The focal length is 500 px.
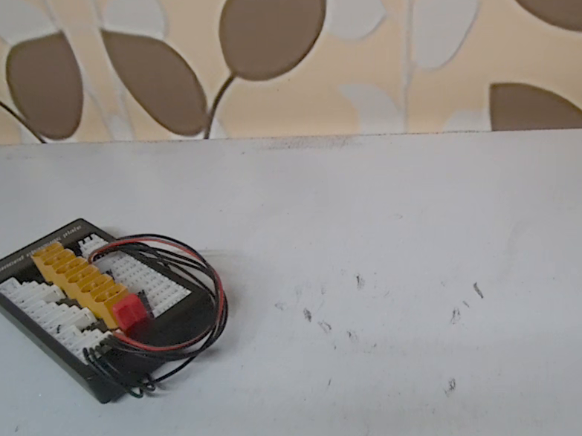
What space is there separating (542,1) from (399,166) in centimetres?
17.6

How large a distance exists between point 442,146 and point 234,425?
0.281 meters

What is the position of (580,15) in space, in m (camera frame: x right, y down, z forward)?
(0.241, -0.161, 0.393)

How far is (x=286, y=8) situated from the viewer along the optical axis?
45.5 cm

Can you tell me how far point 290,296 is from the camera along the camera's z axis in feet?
0.982

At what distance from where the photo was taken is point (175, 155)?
0.479m

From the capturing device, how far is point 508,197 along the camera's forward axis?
1.112 ft

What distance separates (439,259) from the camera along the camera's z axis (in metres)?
0.299

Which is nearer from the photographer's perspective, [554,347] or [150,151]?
[554,347]

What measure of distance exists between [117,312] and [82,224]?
4.62 inches

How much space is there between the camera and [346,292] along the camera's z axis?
293 mm

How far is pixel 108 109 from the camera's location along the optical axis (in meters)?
0.546

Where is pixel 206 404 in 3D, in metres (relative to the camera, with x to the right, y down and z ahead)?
(-0.038, 0.084, 0.248)

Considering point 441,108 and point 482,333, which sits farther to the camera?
point 441,108

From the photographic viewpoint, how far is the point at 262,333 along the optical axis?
280 millimetres

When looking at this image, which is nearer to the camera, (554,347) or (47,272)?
(554,347)

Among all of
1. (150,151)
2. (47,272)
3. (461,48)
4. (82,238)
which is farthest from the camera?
(150,151)

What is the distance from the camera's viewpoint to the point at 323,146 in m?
0.451

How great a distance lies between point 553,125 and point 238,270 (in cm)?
32.1

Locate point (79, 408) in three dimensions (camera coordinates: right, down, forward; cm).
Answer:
(-9.7, 8.7, 26.4)

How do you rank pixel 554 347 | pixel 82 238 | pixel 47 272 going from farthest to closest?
pixel 82 238 > pixel 47 272 > pixel 554 347

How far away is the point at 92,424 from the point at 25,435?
0.098ft

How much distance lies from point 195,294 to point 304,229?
9.8cm
